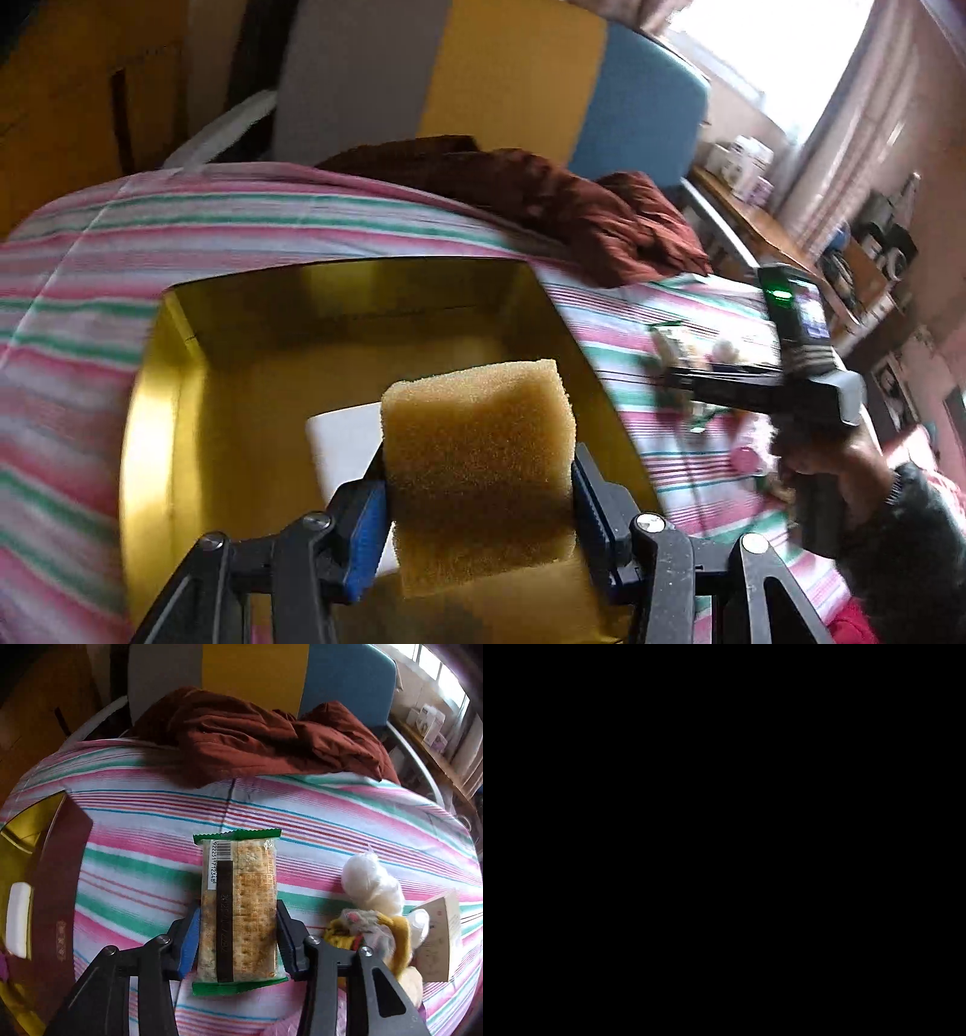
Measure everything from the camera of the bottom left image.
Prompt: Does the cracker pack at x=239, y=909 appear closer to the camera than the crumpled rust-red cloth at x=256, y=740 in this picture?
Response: Yes.

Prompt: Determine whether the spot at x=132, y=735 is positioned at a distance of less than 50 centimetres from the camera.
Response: Yes.

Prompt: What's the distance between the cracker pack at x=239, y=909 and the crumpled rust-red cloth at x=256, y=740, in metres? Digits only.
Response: 0.188

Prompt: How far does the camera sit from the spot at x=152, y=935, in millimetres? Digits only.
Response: 124

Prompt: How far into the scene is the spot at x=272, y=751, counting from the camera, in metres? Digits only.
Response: 0.191

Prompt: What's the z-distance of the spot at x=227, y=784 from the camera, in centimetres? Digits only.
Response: 19.0

